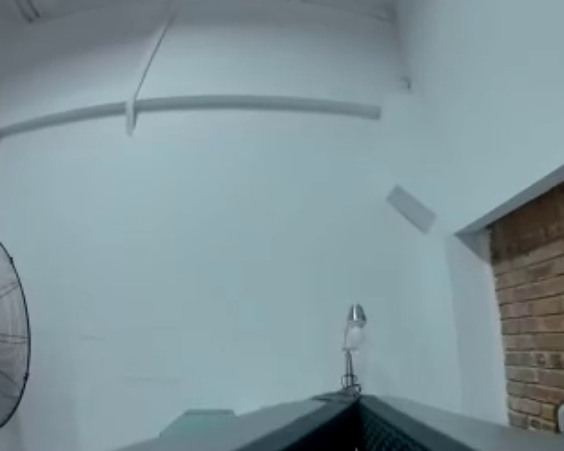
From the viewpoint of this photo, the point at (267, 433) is 7.0 cm away.
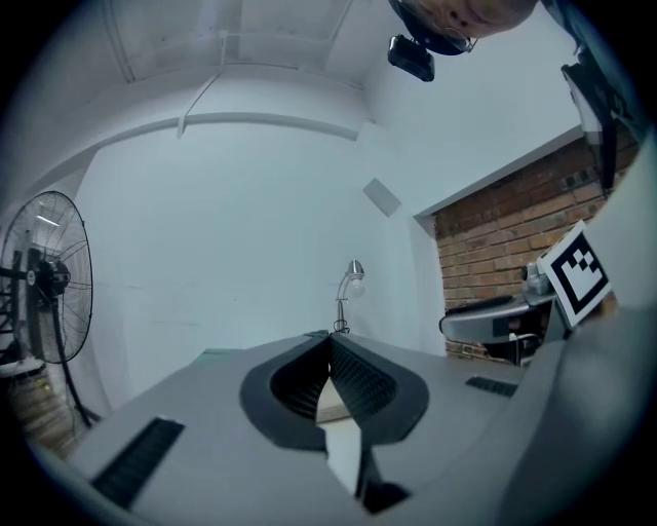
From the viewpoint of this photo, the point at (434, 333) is 68.8 cm away.
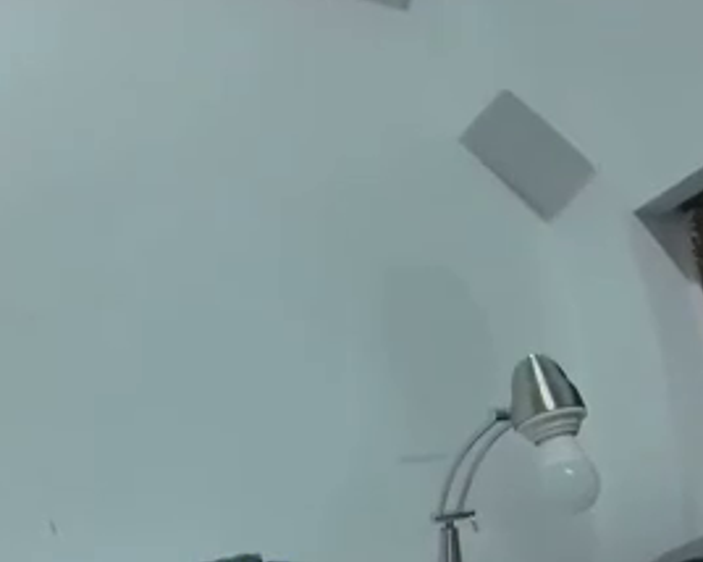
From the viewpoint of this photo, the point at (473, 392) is 56.1 cm away.
